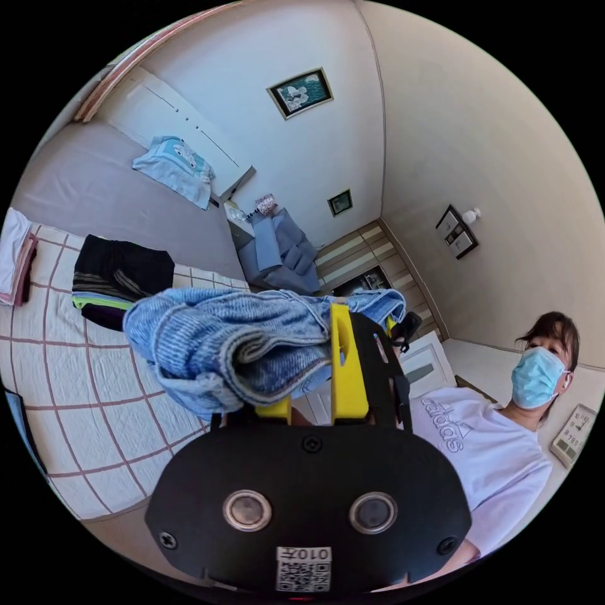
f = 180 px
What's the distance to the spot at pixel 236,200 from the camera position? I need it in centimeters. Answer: 209.4 cm
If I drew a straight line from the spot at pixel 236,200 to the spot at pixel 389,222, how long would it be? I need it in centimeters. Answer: 355.8 cm
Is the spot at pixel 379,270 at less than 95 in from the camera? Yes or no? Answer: no
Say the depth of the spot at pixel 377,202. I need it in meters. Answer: 3.543 m
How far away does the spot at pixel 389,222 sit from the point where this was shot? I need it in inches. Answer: 148.8 in
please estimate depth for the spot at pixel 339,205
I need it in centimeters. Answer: 319.8 cm
